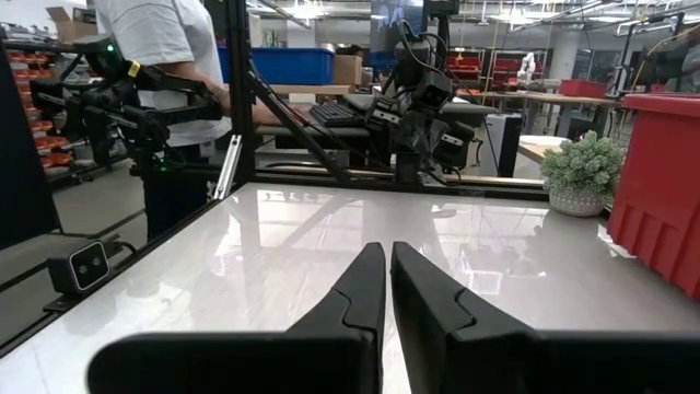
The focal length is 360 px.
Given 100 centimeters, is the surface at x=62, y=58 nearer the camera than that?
No.
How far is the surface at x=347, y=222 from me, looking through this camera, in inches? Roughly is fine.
26
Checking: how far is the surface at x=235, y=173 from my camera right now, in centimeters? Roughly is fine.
84
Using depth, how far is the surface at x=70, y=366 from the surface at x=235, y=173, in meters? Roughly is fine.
0.56
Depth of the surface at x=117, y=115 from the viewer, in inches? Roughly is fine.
29
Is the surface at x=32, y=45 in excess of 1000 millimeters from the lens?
Yes.
